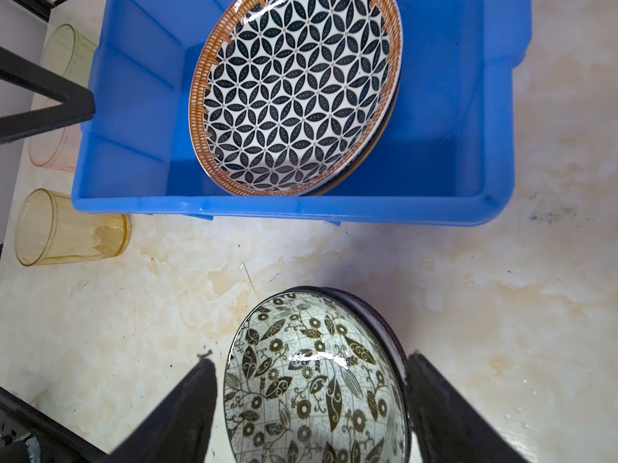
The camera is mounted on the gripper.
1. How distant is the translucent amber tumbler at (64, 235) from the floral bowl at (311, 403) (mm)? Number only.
313
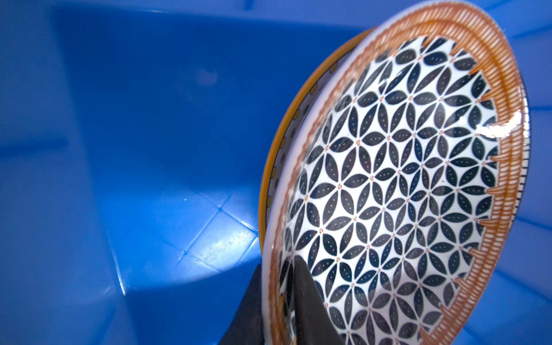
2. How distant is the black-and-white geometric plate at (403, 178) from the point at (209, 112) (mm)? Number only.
144
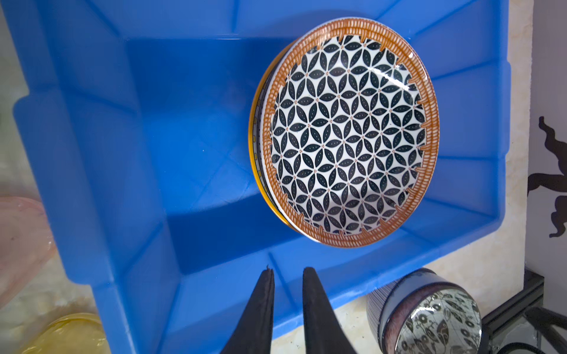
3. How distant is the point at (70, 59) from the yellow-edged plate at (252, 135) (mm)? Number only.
112
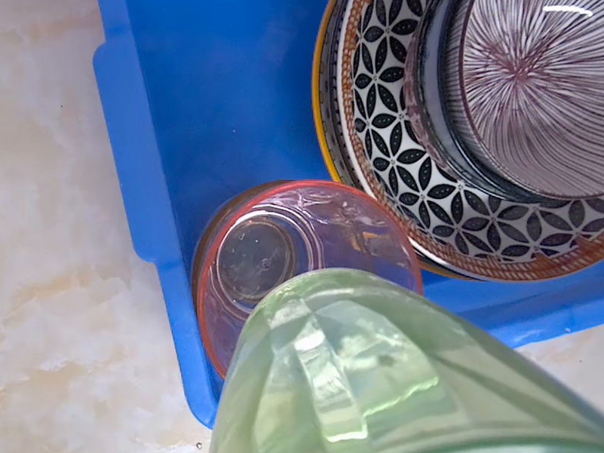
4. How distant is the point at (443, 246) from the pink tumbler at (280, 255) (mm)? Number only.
132
